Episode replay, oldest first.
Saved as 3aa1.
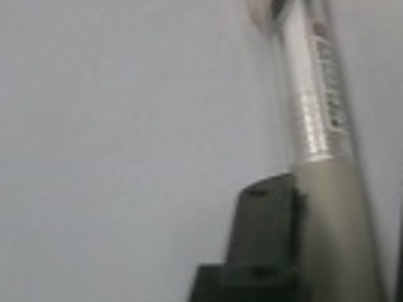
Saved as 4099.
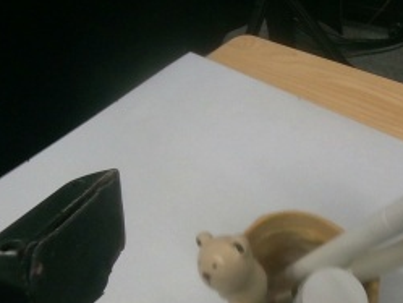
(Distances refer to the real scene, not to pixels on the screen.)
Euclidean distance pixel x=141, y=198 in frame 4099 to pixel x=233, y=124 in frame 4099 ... 5 in
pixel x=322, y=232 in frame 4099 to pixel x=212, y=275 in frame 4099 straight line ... 3 in
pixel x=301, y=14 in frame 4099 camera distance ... 51 in
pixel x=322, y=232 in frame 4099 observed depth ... 7 in
